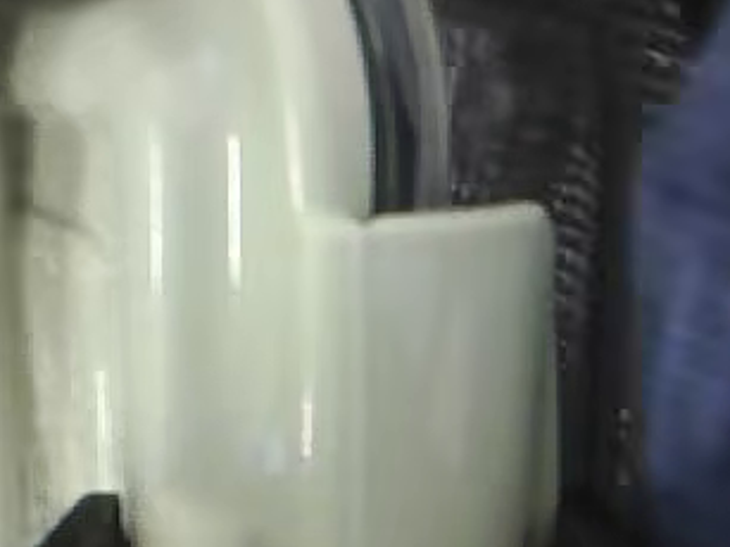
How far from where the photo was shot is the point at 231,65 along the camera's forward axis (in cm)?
8.3

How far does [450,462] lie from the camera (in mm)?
89

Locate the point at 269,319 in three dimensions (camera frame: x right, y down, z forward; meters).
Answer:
(-0.007, 0.003, 0.084)

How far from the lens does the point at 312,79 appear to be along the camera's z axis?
0.270 ft

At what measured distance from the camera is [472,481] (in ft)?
0.297

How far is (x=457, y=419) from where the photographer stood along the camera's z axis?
89 millimetres

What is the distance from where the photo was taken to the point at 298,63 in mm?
82

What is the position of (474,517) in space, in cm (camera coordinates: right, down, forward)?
(0.9, 1.9, 9.1)

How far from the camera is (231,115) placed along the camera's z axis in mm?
83

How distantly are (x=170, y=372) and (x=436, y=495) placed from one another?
0.074ft

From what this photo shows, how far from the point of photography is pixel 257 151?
8.3 centimetres

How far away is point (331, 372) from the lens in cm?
8.4

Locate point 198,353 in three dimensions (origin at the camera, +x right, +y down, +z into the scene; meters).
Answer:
(-0.012, 0.006, 0.087)
